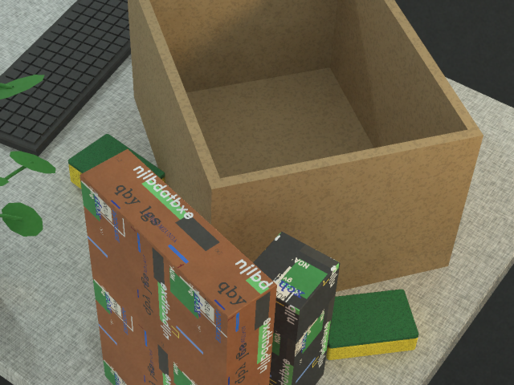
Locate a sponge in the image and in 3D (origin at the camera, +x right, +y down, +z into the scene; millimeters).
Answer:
(371, 325), at (128, 149, 1161)

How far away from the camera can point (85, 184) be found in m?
0.91

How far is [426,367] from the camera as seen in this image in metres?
1.16

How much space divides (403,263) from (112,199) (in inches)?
18.12

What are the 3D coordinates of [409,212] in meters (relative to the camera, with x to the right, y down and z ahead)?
(0.170, 0.023, 1.161)

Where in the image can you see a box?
[171, 286]

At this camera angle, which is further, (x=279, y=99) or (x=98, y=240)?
(x=279, y=99)

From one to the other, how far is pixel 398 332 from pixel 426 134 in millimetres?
237

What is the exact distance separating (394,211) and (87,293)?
370 millimetres

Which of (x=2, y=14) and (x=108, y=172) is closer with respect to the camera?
(x=108, y=172)

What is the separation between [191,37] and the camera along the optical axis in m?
1.39

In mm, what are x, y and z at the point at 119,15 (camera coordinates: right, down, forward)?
(-206, -265, 1552)

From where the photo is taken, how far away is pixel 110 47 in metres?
1.50

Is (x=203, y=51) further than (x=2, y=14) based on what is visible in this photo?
No

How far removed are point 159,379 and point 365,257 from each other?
12.27 inches

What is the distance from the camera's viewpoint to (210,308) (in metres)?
0.82

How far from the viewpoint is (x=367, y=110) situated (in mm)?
1393

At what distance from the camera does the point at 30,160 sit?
1.15 metres

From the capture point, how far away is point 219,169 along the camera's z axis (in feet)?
4.45
